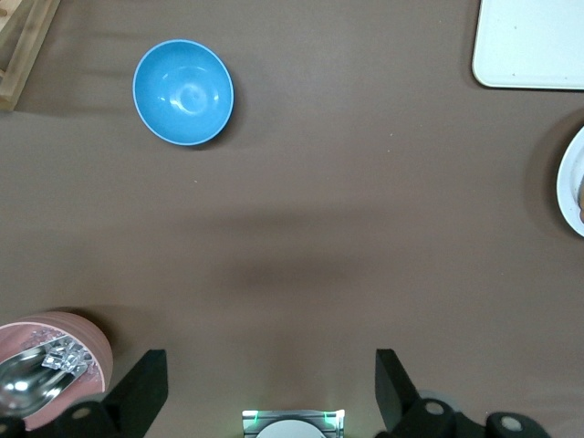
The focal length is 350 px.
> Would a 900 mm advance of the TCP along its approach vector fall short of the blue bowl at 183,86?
Nope
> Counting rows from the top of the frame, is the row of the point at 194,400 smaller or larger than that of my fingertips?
Larger
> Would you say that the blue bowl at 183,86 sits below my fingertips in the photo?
Nope
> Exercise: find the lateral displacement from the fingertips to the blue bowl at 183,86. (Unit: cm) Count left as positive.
14.9
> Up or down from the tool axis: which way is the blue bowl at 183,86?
up
